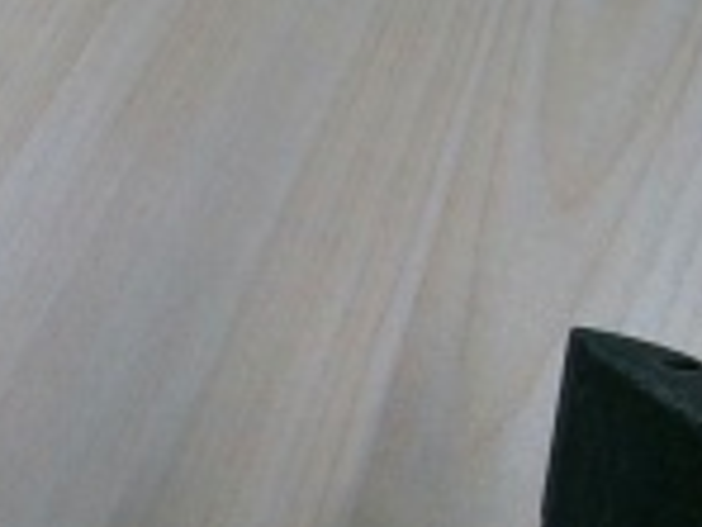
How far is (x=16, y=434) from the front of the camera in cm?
13.6

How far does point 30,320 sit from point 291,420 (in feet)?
0.132

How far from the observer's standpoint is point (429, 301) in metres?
0.153

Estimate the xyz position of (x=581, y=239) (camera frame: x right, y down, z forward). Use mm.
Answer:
(32, -3, 160)

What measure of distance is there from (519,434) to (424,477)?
0.014 metres

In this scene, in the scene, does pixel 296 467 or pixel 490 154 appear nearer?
pixel 296 467

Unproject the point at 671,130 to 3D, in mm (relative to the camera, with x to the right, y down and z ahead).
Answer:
(47, -20, 171)

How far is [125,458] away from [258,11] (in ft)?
0.259

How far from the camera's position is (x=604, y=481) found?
9.7cm

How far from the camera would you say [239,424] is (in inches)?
5.52

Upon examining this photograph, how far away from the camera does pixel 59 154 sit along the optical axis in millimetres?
157

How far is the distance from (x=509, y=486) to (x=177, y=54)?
0.085 m

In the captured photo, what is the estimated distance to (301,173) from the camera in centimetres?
16.0

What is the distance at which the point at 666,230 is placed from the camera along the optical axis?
0.163 m

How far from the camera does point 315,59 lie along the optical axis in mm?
170

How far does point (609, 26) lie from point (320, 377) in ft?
0.255

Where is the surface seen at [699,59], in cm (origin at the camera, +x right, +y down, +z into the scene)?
(5.3, -3.2, 17.8)

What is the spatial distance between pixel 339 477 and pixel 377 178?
47 mm

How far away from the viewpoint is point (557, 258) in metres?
0.158
